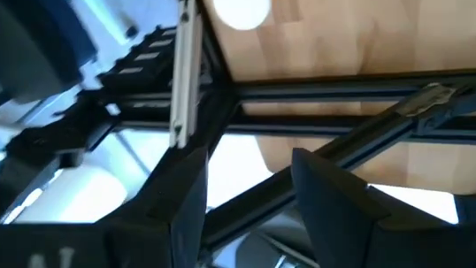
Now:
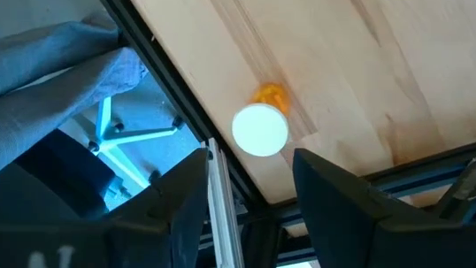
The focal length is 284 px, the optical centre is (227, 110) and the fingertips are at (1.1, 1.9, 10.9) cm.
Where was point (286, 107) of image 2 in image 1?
out of view
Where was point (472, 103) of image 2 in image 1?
[458, 33]
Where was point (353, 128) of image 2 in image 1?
[337, 26]
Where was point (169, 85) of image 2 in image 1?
out of view
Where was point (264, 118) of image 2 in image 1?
out of view
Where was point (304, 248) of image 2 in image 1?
[255, 126]
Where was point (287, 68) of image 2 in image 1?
out of view
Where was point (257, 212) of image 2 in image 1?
[220, 84]
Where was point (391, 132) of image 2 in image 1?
[371, 39]
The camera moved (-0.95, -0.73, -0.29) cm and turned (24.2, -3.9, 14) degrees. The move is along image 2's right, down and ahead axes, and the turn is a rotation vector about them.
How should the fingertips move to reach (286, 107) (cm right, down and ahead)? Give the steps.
Same point in image 1: out of view, so can't triangulate
Estimated depth ≈ 26.1 cm
Right of the camera = (x - centre x) * depth / focal length = (286 - 227) * 26.1 / 284 = 5.4 cm
Down from the camera = (y - centre y) * depth / focal length = (107 - 110) * 26.1 / 284 = -0.3 cm
Offset = (right, down, depth) - fingertips = (5.4, -0.3, 26.1) - (1.1, 1.9, 10.9) = (4.3, -2.2, 15.2) cm
Would the fingertips close on that exact spot? no
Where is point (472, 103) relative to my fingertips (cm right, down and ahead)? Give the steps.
Same point in image 1: (458, 33)
Lens distortion: small
Without the rotation = (458, 33) rotated by (-24.2, 3.9, -14) degrees = (464, 98)
Disparity in x = 464 - 472 = -8 px, too small to triangulate
Estimated depth ≈ 23.1 cm
Right of the camera ≈ 20.2 cm
Down from the camera ≈ -0.5 cm
Offset = (right, down, depth) - fingertips = (20.2, -0.5, 23.1) - (1.1, 1.9, 10.9) = (19.1, -2.4, 12.2) cm
Would the fingertips close on that exact spot? no
